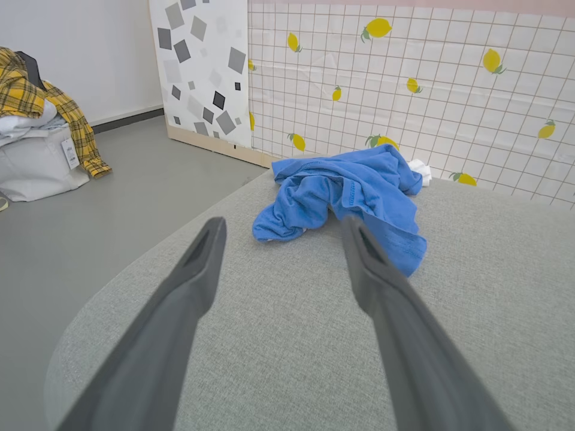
does the spot at (19,367) sit closer to the lens than the spot at (146,95) does
A: No B: Yes
B
Depth check: is the spot at (221,102) in front of the spot at (66,397) from the camera's point of view?
A: No B: Yes
A
I want to know how far the spot at (190,90) is from the camera.
A: 5.080 m B: 2.570 m C: 1.300 m
C
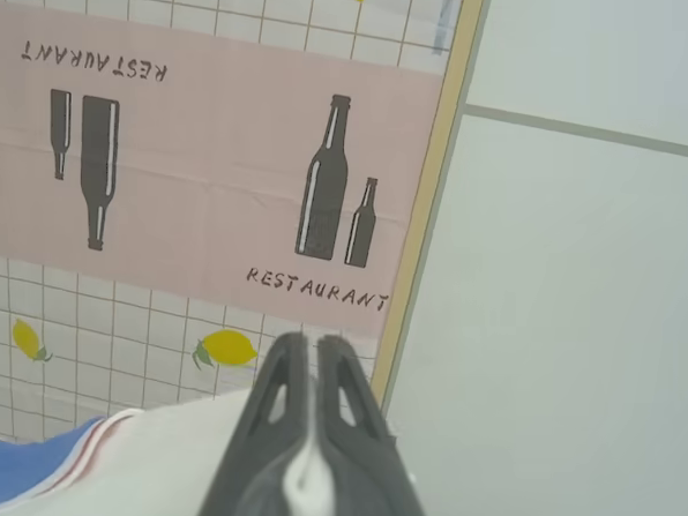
does the spot at (555,499) sit closer to the lens than the spot at (675,195) does
A: Yes B: No
B
I want to know how far the spot at (62,244) is from the camera.
A: 2.771 m B: 1.387 m C: 0.348 m D: 0.694 m
D
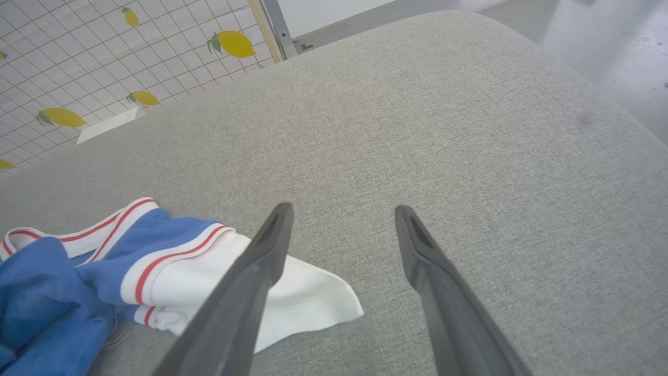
does the spot at (402,118) sit closer to the lens than the spot at (418,308) does
A: No B: Yes
A
I want to know how far the spot at (75,195) is from the camera.
A: 0.547 m B: 0.272 m
B
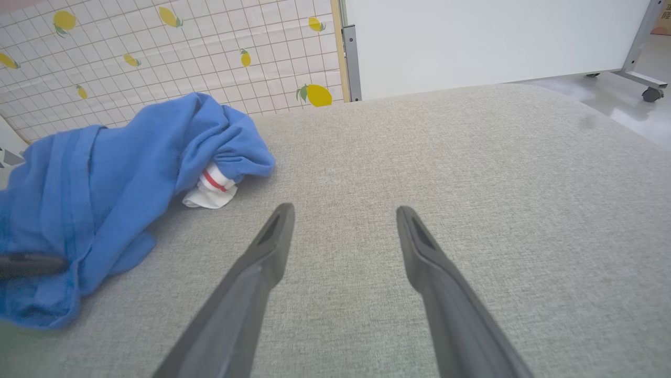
does the spot at (228,81) sit closer to the lens than the spot at (516,55) does
A: Yes B: No
A
I want to know how far the spot at (464,266) is from the camera.
A: 0.163 m B: 0.080 m C: 0.334 m
A
